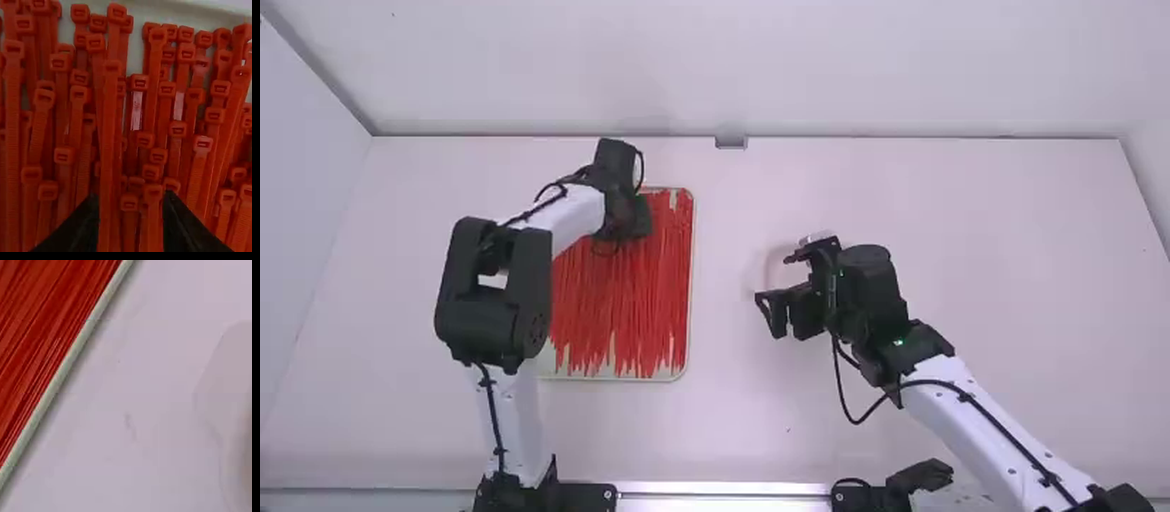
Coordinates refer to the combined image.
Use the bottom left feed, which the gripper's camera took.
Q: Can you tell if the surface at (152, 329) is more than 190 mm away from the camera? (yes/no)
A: Yes
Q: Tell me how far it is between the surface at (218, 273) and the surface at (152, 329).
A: 57 mm
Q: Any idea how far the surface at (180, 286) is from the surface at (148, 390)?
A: 75 mm
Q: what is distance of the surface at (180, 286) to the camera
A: 295 mm
